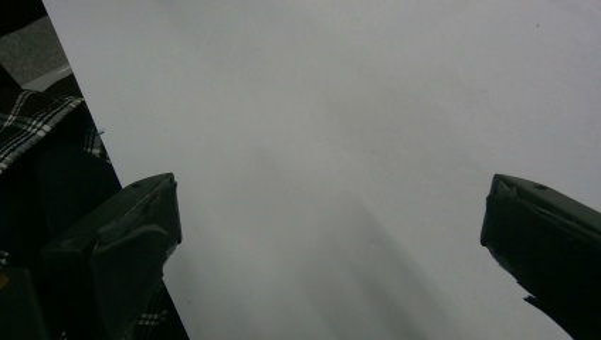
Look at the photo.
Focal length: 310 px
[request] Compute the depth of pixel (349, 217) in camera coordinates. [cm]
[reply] 15.0 cm from the camera.
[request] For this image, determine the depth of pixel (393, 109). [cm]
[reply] That's 17.2 cm.
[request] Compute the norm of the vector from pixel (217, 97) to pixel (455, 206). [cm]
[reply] My estimate is 14.4 cm.
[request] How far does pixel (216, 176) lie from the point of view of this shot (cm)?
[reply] 16.4 cm from the camera.
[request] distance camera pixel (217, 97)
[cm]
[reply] Maybe 18.6 cm.
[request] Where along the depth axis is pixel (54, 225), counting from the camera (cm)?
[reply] I'd estimate 19.8 cm.
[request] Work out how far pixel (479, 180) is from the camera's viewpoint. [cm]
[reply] Roughly 15.1 cm.
